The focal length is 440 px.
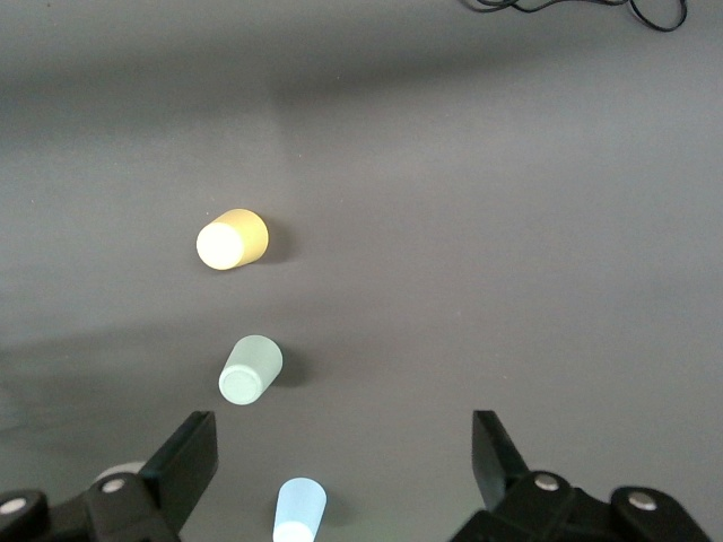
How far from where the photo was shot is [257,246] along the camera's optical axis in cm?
56.9

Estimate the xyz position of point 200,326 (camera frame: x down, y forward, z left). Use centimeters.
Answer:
(7.8, 63.0, 23.7)

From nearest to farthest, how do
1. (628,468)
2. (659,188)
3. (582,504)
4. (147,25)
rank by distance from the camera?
(582,504)
(147,25)
(659,188)
(628,468)

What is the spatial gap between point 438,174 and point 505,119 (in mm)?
109

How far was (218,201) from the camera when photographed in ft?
1.935

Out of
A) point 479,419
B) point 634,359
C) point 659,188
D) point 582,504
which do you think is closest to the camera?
point 582,504

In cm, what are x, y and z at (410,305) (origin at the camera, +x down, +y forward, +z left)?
(4.6, 61.9, -6.5)

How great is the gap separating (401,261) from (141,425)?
47.0cm

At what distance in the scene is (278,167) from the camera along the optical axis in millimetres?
579

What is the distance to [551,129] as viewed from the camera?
1.851ft

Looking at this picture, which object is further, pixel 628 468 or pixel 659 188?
pixel 628 468

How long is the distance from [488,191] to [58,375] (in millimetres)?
680

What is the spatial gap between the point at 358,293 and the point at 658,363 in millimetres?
451

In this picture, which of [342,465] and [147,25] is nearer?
[147,25]

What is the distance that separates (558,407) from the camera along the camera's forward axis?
25.68 inches

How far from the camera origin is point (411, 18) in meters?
0.537

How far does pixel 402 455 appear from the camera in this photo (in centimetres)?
67.3

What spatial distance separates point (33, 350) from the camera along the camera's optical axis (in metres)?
0.640

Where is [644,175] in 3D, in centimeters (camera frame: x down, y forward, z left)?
(-12.9, 57.6, -37.2)

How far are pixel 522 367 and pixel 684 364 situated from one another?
23.8cm

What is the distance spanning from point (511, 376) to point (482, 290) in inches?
5.52

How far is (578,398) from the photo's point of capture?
2.128 feet

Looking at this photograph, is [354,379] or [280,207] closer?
[280,207]
